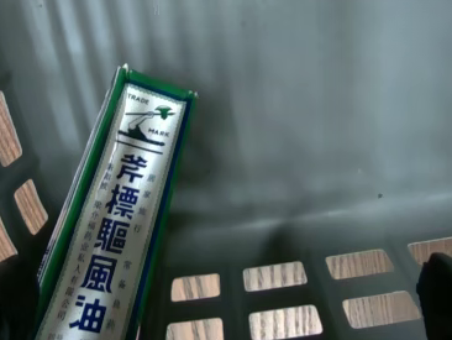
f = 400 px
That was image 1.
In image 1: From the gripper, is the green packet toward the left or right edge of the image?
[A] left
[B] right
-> [A] left
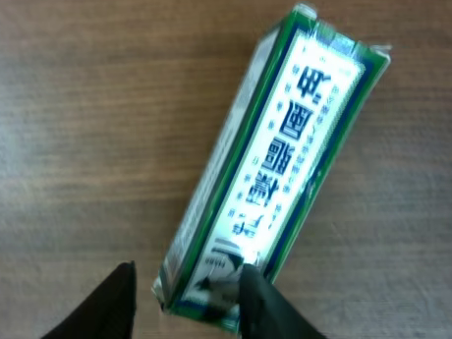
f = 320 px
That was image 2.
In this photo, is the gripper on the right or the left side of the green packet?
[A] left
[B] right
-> [A] left
